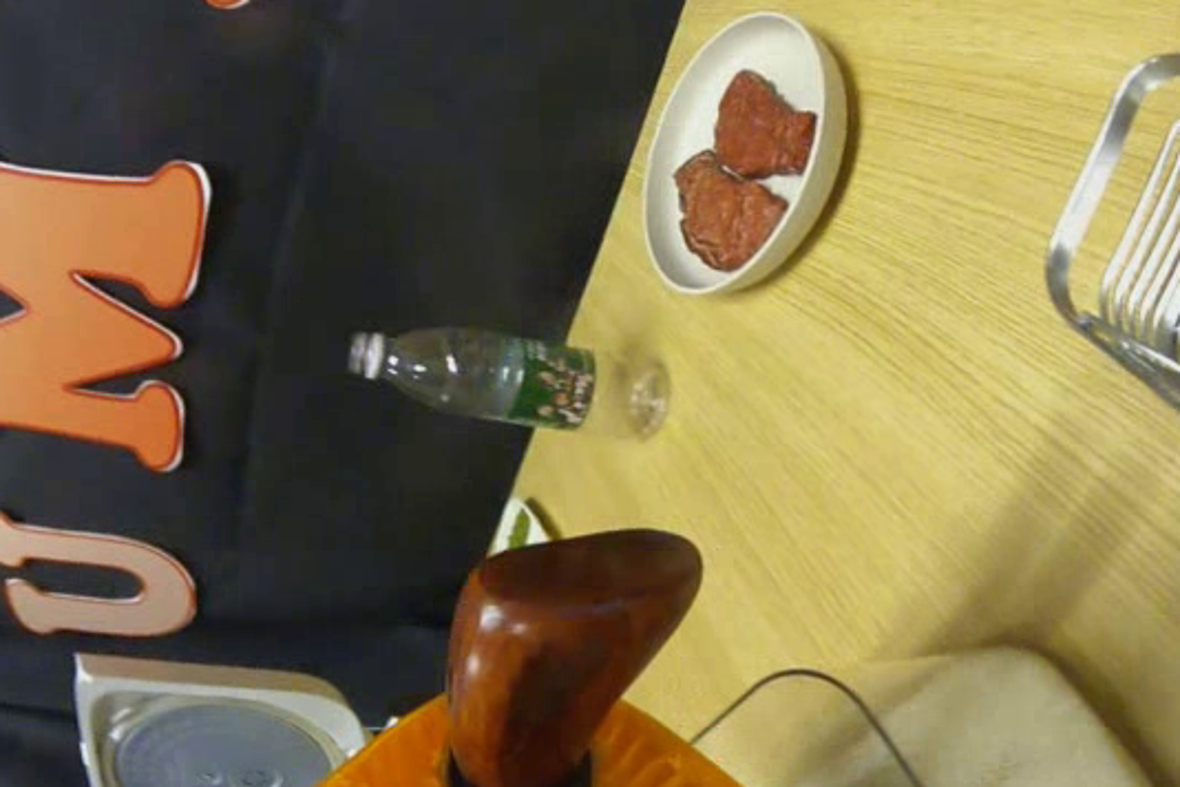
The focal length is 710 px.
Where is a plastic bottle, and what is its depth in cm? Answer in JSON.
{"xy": [489, 374], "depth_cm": 43.9}
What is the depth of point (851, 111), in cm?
33.7
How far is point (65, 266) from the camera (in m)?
0.558
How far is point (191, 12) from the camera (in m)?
0.476
